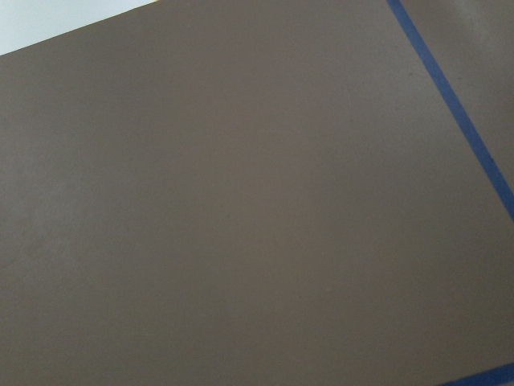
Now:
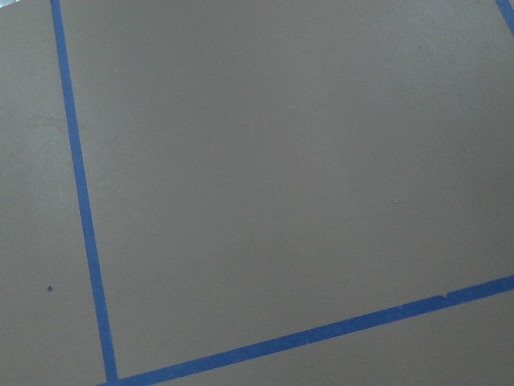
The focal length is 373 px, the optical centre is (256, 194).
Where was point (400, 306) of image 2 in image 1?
out of view
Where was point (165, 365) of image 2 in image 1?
out of view
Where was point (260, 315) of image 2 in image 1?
out of view
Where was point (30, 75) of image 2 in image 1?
out of view
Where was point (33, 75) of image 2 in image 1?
out of view
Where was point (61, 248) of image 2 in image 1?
out of view
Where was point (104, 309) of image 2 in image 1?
out of view
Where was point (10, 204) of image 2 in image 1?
out of view
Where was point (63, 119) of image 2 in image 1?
out of view
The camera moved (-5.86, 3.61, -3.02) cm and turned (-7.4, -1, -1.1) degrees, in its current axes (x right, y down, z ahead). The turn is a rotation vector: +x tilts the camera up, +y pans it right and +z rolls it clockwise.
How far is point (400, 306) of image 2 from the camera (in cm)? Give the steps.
Match in image 1: out of view, so can't triangulate
Depth by eye ≈ 28.0 cm
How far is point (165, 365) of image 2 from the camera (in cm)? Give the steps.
Match in image 1: out of view, so can't triangulate
Depth by eye ≈ 29.8 cm
